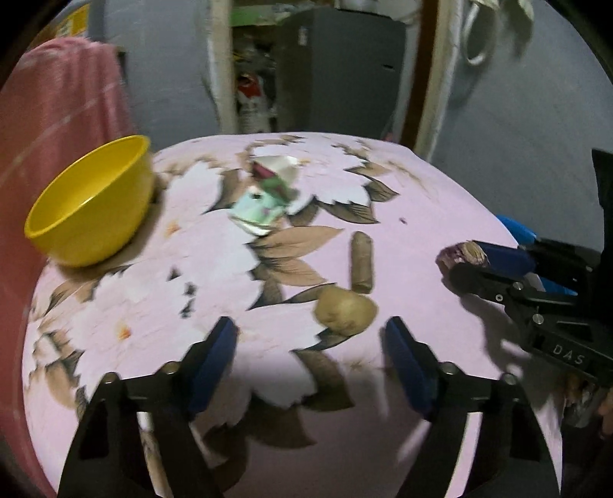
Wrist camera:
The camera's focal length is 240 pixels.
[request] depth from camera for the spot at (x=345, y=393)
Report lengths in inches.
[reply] 3.8 in
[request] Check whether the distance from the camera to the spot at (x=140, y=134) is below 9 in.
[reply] nope
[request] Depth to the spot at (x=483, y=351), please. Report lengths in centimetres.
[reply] 10.3 cm
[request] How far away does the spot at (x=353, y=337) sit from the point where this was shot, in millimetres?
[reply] 119 mm
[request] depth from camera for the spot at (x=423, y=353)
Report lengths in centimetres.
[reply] 8.0 cm
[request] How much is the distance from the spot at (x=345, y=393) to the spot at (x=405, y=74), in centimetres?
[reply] 128.6 cm
